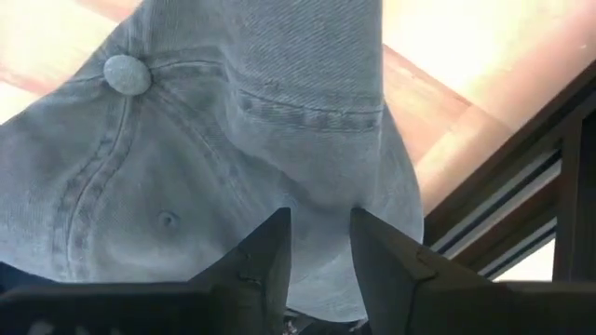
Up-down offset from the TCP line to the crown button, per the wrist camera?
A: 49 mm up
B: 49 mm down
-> A: 49 mm up
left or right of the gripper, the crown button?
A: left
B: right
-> A: left
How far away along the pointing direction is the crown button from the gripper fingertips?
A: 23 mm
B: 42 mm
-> A: 23 mm
